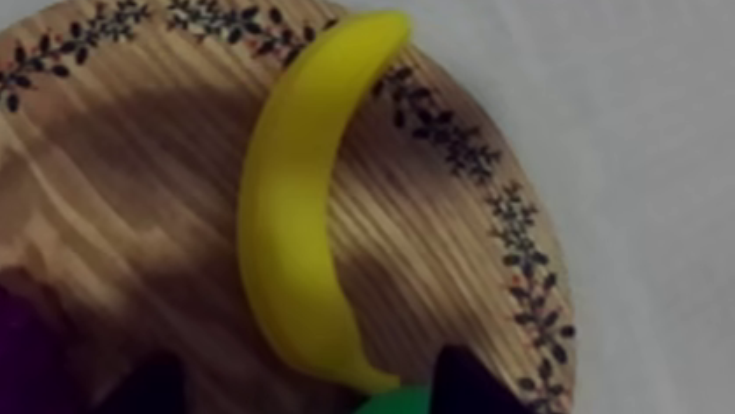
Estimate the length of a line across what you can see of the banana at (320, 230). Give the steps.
Physical size ≈ 12.3 cm
Opposite edges: (316, 376), (326, 32)
Size in the image = √((326 - 316)² + (376 - 32)²) = 344 px
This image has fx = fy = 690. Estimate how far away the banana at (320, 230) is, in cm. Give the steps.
Distance = focal length × physical size / size in the image = 690 × 12.3 / 344 = 24.7 cm
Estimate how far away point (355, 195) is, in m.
0.262
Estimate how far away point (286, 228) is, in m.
0.226
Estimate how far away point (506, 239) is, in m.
0.264
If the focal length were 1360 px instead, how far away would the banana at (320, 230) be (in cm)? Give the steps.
Distance = focal length × physical size / size in the image = 1360 × 12.3 / 344 = 48.6 cm
